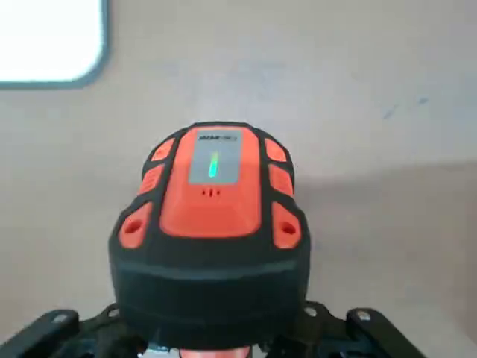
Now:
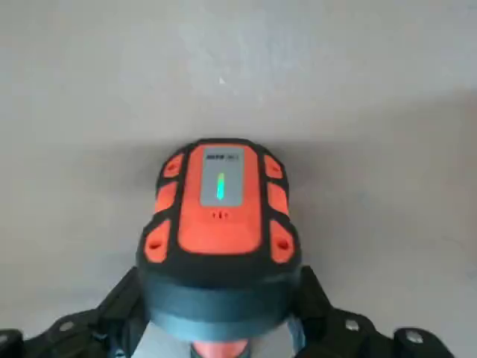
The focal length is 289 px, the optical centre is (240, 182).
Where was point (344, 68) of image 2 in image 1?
[296, 152]
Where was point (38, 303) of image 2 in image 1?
[88, 302]
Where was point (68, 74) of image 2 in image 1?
[123, 153]
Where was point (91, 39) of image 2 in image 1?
[138, 133]
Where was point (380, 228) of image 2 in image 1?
[326, 260]
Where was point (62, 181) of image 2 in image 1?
[112, 219]
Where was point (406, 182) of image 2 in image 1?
[343, 228]
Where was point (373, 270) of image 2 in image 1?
[323, 290]
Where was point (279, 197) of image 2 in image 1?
moved
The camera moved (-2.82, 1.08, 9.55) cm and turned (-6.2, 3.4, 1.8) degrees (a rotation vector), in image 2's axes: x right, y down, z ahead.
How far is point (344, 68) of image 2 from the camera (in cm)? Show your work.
Same point in image 1: (296, 152)
Lens distortion: small
Without the rotation = (296, 152) rotated by (6.2, -3.4, -1.8) degrees = (278, 119)
Parallax in x = 278 - 344 = -66 px
Pixels from centre = 278 - 240 = 38 px
Depth = (focal length × move right - pixels from centre × move ahead) / parallax = (289 × (-2.82) - 38 × 9.55) / (-66) = (-814.98 - 362.9) / (-66) = -1177.88 / (-66) = 17.8 cm
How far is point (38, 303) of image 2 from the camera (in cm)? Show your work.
Same point in image 1: (88, 302)
Lens distortion: small
Without the rotation = (88, 302) rotated by (6.2, -3.4, -1.8) degrees = (75, 275)
Parallax in x = 75 - 38 = 37 px
Pixels from centre = 75 - 240 = -165 px
Depth = (focal length × move right - pixels from centre × move ahead) / parallax = (289 × (-2.82) - (-165) × 9.55) / 37 = (-814.98 - (-1575.75)) / 37 = 760.77 / 37 = 20.6 cm
